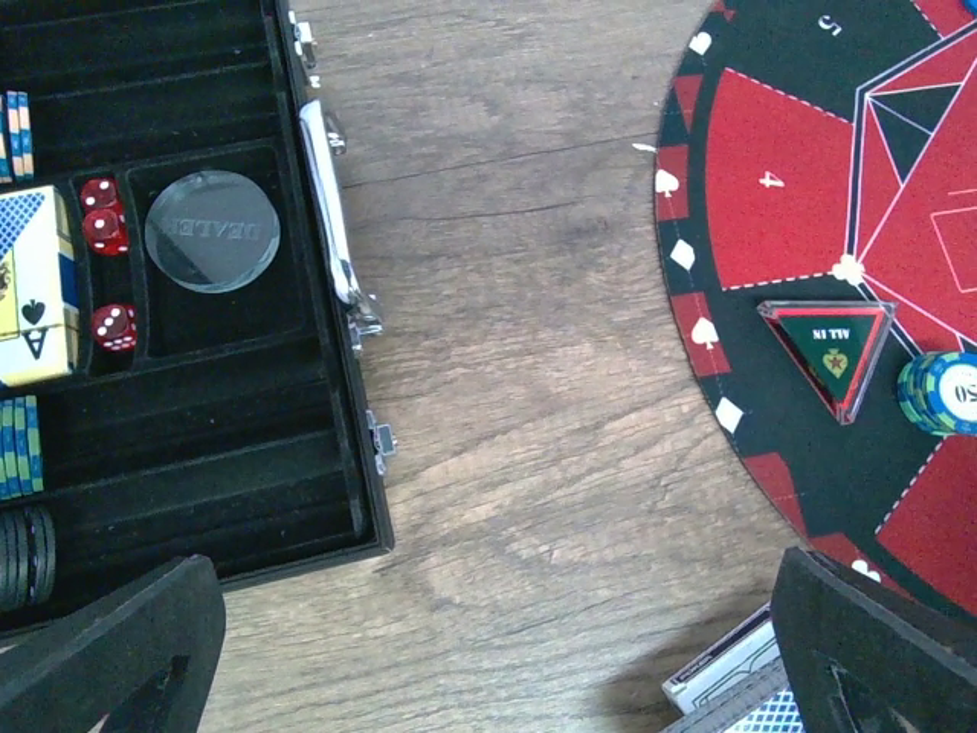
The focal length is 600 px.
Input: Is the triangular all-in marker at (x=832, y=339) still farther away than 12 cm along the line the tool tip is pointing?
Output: Yes.
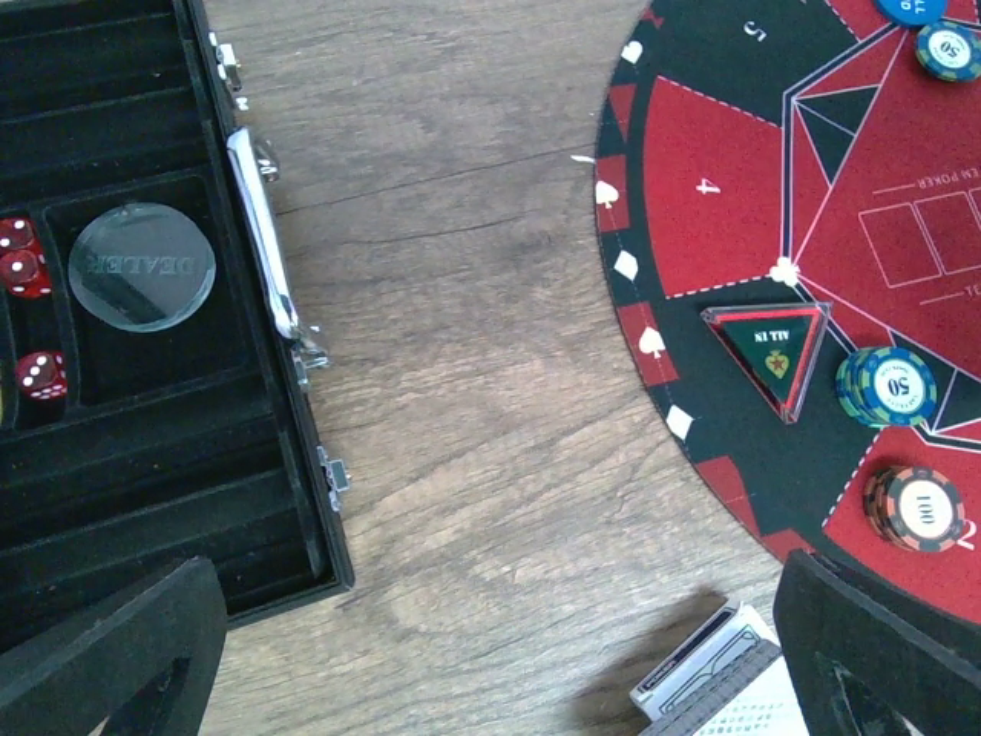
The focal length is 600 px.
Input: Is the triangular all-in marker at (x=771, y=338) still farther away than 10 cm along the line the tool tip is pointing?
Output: Yes.
